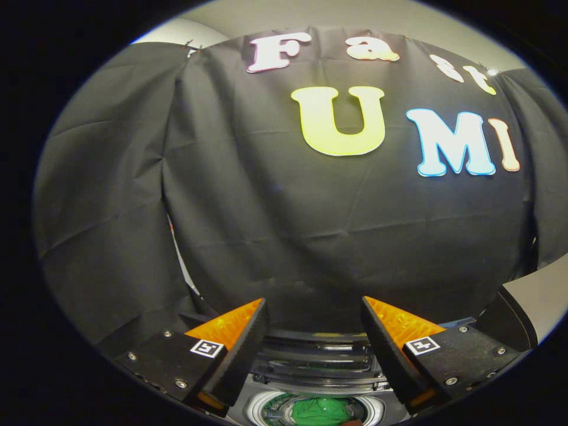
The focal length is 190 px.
The spot at (306, 192) has a depth from the camera of 0.606 metres.
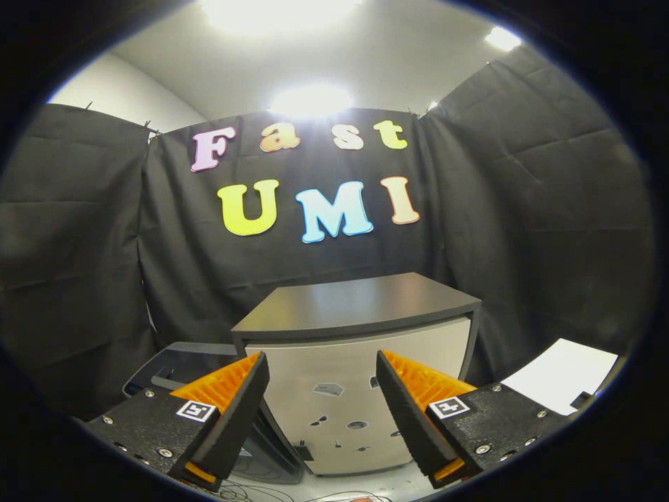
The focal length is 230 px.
The spot at (442, 113) has a depth from the camera of 1.012 metres.
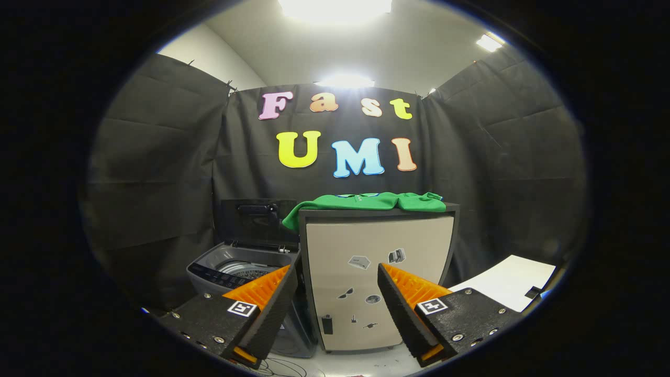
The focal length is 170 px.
The grey top-loading washing machine at (238, 267) has a depth from the camera of 0.567 metres.
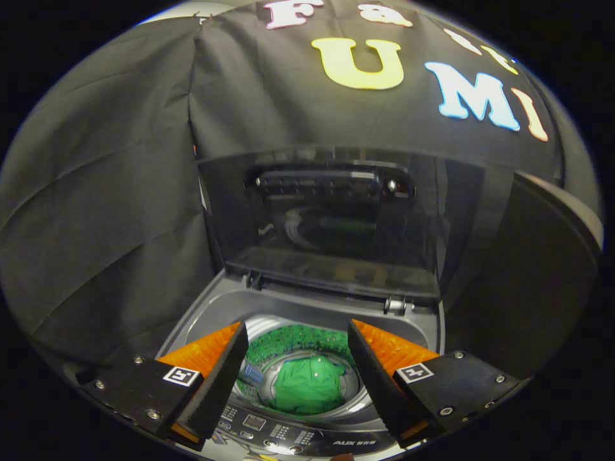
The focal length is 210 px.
The handle bar at (326, 183) has a depth from the camera of 0.225 metres.
